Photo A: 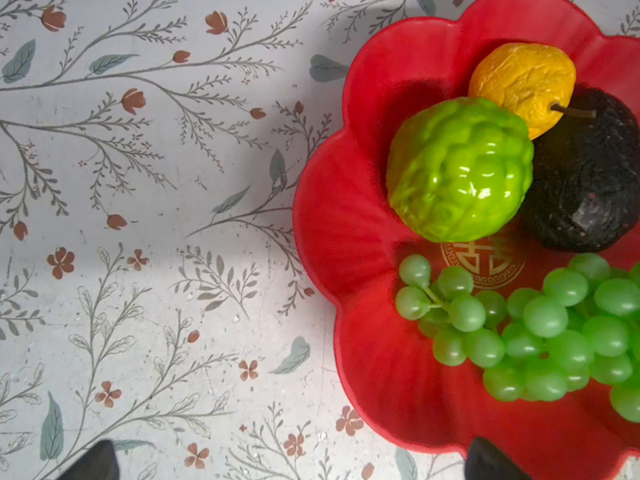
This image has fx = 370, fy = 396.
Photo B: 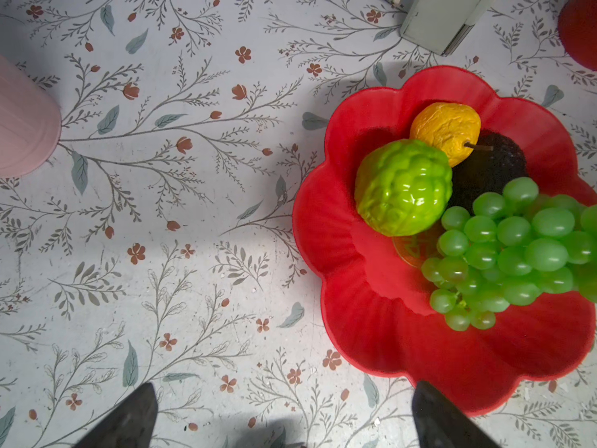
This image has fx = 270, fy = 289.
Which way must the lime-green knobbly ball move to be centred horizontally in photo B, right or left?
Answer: left
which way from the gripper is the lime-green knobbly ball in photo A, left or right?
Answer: right
